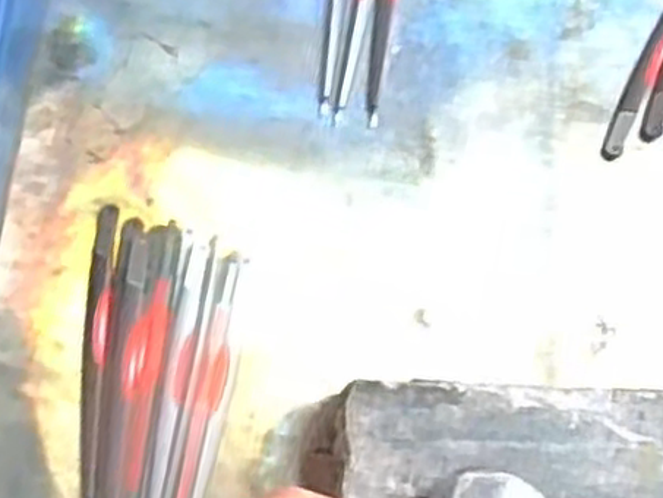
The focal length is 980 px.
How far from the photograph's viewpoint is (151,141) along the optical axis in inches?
14.23

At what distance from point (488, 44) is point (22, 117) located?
18.0 cm

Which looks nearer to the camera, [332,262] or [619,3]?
[332,262]

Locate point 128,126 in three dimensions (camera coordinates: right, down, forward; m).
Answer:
(-0.076, -0.046, 0.363)

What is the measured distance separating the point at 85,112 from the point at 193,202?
5.5 cm

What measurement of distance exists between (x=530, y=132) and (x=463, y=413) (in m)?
0.120

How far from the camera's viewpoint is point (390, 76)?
0.375 meters

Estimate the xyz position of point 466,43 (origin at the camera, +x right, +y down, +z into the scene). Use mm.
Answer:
(53, -80, 382)

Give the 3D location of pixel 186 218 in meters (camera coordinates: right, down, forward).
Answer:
(-0.052, -0.011, 0.353)

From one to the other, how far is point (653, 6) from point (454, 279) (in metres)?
0.140

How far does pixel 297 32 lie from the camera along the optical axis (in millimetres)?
380

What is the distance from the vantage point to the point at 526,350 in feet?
1.151

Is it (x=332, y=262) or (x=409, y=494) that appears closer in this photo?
(x=409, y=494)

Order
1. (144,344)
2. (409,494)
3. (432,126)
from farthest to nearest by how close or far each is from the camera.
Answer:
(432,126) > (144,344) > (409,494)

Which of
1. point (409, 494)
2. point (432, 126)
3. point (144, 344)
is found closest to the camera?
point (409, 494)

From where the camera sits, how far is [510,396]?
1.013ft

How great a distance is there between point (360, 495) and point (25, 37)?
0.697 feet

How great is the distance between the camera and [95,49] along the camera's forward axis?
371 millimetres

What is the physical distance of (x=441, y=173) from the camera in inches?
14.37

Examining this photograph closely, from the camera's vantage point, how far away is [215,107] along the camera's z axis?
1.208ft

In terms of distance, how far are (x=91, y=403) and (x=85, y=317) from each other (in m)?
0.031

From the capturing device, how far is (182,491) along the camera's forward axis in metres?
0.329

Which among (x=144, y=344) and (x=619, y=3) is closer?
(x=144, y=344)
